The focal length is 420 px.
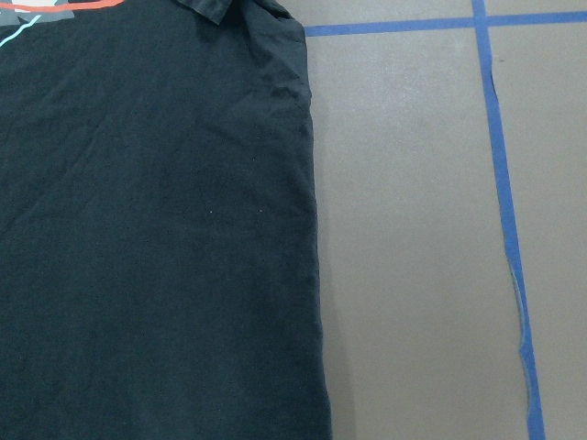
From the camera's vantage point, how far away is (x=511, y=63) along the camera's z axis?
33.2 centimetres

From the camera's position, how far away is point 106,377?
285 mm

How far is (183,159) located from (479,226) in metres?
0.224

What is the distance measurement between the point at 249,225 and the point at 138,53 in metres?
0.181

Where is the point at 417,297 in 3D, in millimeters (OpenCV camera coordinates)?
(84, 54, 288)

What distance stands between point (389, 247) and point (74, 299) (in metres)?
0.227

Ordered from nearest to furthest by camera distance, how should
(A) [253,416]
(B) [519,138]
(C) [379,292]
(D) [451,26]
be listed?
(A) [253,416], (C) [379,292], (B) [519,138], (D) [451,26]

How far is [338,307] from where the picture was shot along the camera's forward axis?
0.291 m

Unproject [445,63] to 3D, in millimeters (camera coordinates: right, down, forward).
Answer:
(120, -123, 337)

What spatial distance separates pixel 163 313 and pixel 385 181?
0.185 meters

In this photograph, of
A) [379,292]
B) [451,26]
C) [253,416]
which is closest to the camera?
[253,416]

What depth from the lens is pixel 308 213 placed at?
30.8cm

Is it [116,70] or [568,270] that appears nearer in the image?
[568,270]

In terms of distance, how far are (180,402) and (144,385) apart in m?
0.027

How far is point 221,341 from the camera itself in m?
0.287

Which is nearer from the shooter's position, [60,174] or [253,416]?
[253,416]

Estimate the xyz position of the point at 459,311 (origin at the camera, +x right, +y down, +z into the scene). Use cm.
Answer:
(11.0, 6.2, 28.3)

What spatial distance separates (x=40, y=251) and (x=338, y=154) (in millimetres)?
234

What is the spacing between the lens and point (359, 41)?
0.350 m

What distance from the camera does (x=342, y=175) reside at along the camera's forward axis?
318 millimetres

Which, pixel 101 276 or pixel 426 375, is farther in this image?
pixel 101 276

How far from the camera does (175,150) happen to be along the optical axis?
1.087 ft

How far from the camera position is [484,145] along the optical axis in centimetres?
31.5
